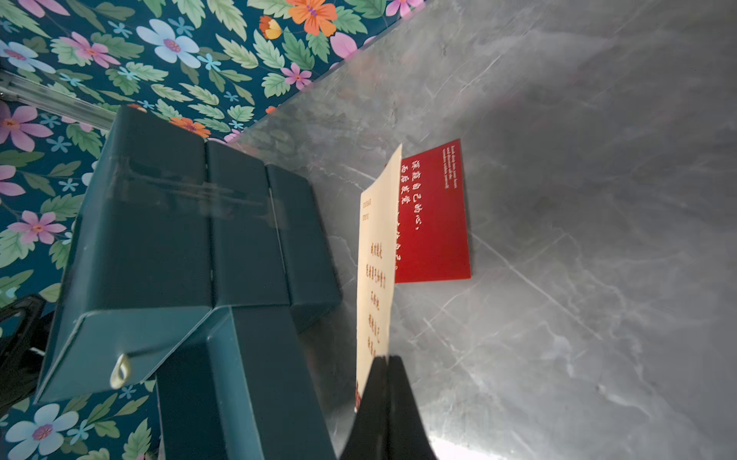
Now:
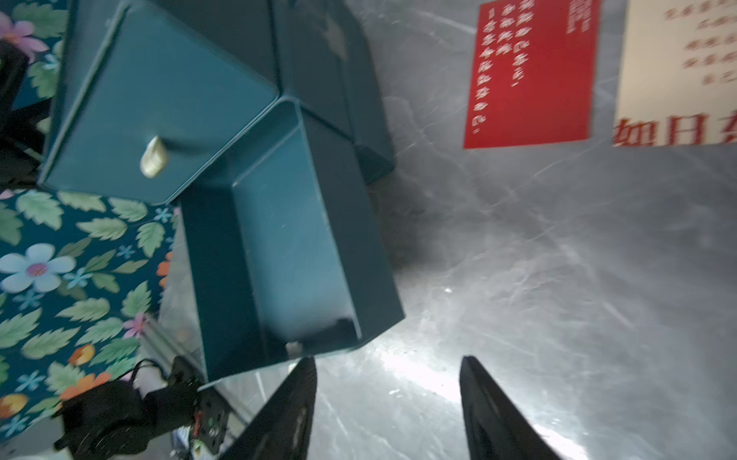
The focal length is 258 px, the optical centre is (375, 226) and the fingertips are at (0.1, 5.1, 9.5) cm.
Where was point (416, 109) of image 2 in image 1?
[352, 247]
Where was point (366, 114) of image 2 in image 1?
[306, 266]
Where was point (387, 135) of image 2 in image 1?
[333, 270]
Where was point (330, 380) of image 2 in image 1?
out of view
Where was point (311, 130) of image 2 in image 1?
[241, 321]
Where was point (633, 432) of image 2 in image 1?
out of view
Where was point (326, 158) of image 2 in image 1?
[258, 340]
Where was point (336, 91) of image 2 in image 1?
[273, 265]
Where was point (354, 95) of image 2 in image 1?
[294, 256]
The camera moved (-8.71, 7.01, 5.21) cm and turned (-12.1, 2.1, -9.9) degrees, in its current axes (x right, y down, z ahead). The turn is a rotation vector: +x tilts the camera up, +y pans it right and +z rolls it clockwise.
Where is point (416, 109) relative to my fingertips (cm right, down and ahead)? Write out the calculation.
In image 1: (352, 247)
Lens distortion: small, but non-square pixels can throw off triangulation
Depth by eye ~ 28.9 cm
Right of the camera ~ 4.6 cm
Down from the camera ~ -12.2 cm
From the fingertips = (right, down, depth) - fingertips = (4.6, -12.2, 28.9) - (0.1, 5.1, 9.5) = (4.5, -17.3, 19.4) cm
Between the fingers? no
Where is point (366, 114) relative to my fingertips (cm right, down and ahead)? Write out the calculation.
In image 1: (306, 266)
Lens distortion: small, but non-square pixels can throw off triangulation
Depth by eye ~ 25.9 cm
Right of the camera ~ -0.9 cm
Down from the camera ~ -10.5 cm
From the fingertips = (right, down, depth) - fingertips = (-0.9, -10.5, 25.9) - (0.1, 5.1, 9.5) = (-1.0, -15.6, 16.4) cm
Between the fingers? no
